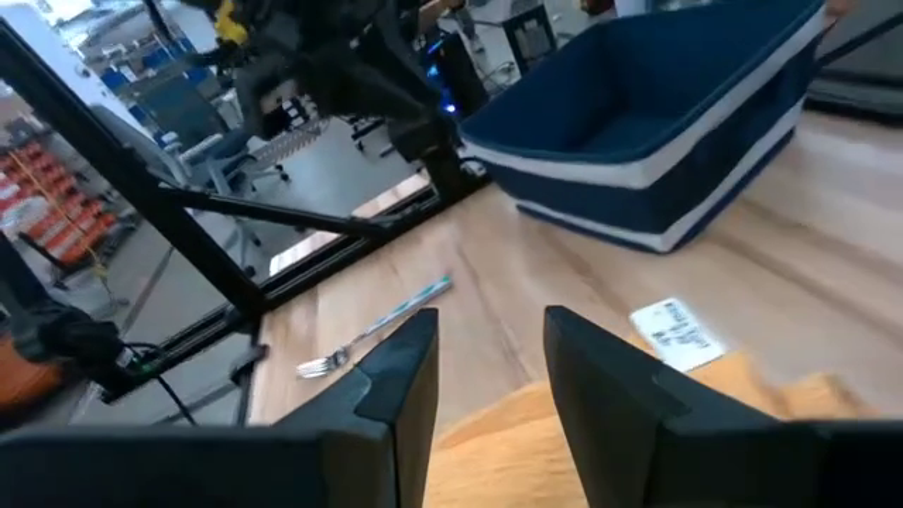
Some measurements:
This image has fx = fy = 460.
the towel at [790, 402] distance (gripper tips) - 0.28 metres
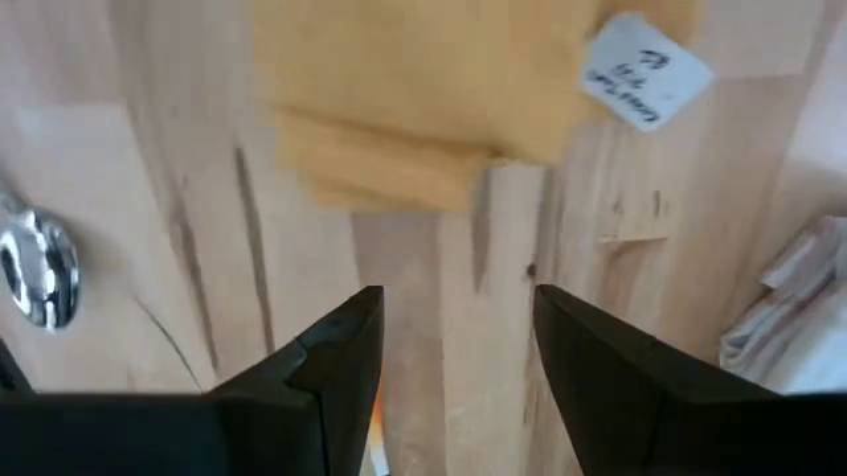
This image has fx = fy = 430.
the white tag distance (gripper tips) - 0.15 metres
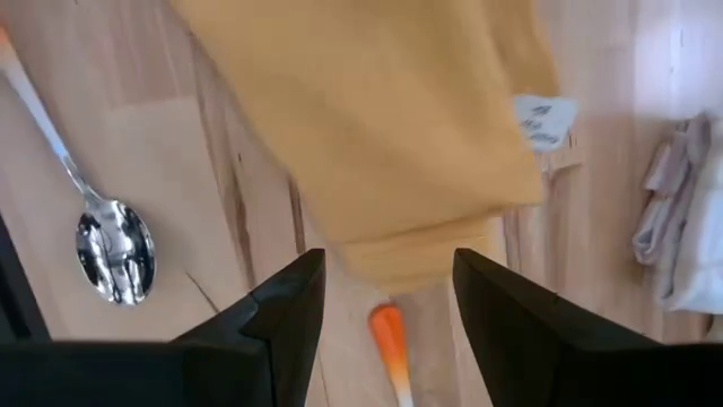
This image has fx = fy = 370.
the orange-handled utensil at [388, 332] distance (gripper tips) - 0.16 metres
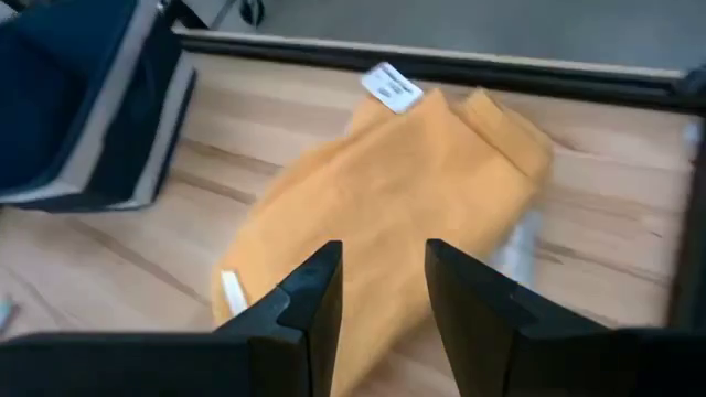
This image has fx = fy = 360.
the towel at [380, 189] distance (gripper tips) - 0.19 metres
